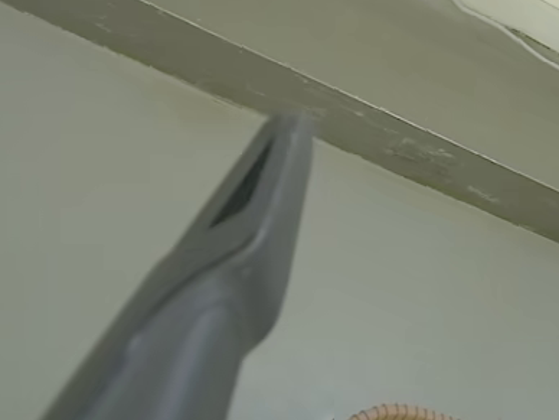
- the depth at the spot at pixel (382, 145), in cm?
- 79.1 centimeters
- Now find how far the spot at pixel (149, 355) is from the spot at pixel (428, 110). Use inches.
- 29.5 inches
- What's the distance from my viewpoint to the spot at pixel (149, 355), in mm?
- 77 millimeters
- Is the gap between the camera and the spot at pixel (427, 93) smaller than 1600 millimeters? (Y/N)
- Y
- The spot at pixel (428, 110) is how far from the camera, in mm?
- 793 millimeters
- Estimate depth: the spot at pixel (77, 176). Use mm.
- 670 millimeters
